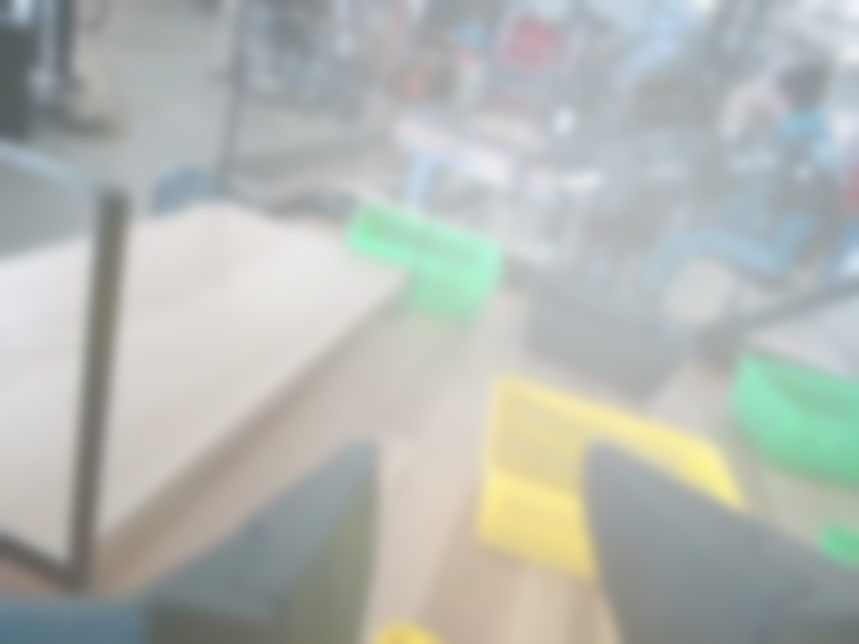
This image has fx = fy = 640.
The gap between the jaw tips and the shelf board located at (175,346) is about 12 inches.
